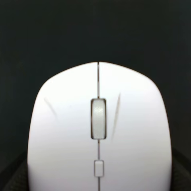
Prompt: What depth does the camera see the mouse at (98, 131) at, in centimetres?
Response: 9.0 centimetres, roughly.

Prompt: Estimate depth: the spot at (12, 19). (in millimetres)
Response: Somewhere near 118 millimetres.

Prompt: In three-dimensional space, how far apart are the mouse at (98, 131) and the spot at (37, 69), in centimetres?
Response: Estimated: 5.2 centimetres.

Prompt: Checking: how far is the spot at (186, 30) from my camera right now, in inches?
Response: The camera is 5.0 inches from the spot at (186, 30).

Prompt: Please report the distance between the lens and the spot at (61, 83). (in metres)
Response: 0.096 metres, roughly.

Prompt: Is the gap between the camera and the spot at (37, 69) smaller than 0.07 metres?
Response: No.

